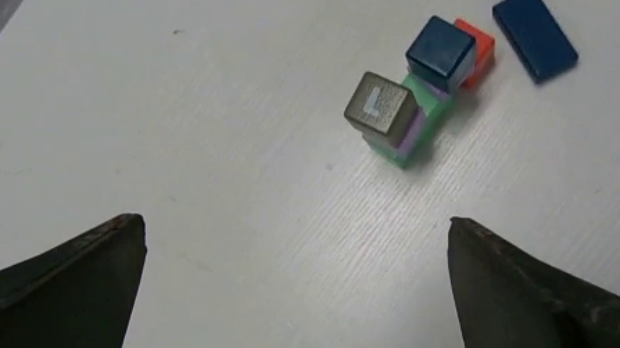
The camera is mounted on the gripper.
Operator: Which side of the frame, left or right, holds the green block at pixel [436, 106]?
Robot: right
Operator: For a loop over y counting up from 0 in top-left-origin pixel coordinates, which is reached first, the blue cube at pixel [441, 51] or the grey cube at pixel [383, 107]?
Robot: the blue cube
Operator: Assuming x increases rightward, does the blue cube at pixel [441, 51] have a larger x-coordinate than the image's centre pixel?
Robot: yes
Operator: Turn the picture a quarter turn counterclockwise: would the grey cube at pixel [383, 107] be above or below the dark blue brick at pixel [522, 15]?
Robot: below
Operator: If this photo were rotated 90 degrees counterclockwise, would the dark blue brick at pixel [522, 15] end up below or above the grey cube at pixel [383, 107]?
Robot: above
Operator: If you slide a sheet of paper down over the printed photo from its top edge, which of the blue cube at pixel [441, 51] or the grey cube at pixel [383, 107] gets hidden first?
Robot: the blue cube
